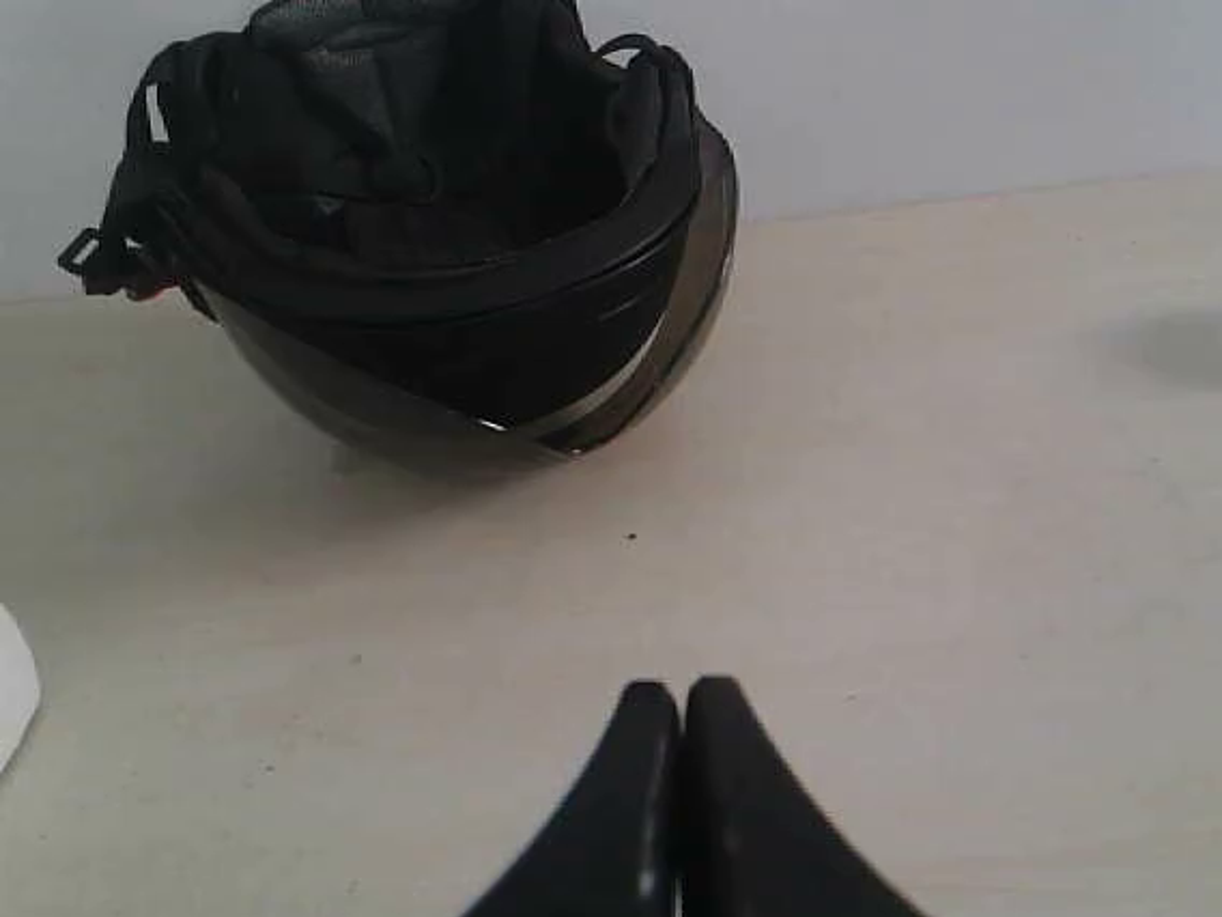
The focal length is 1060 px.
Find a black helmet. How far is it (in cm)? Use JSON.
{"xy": [431, 237], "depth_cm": 54.5}
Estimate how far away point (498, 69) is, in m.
0.521
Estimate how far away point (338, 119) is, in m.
0.526
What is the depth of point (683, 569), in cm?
41.1
